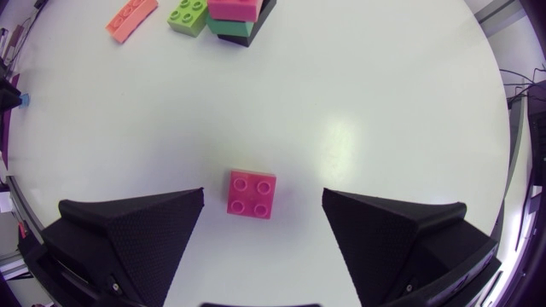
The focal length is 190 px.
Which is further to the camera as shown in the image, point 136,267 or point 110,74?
point 110,74

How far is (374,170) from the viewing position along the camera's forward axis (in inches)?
5.82

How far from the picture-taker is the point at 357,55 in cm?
15.3

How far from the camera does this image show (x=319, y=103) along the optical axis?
151 millimetres

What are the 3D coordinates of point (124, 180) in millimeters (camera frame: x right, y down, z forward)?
(-136, 36, 150)

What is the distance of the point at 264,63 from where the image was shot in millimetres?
153

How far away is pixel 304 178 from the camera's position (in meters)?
0.148

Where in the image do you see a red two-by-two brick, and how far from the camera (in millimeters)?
(252, 195), 128 millimeters

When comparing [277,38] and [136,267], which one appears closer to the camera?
[136,267]

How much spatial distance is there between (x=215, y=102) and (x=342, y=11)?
0.158m

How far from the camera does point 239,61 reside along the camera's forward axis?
15.3cm

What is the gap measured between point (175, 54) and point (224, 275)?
210 mm

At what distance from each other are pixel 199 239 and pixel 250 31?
0.173 meters

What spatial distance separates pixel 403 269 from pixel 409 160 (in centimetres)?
14.4

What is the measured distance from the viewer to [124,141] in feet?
0.496

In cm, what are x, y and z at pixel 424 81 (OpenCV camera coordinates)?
(17.3, -6.8, 15.1)

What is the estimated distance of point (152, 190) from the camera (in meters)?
0.149
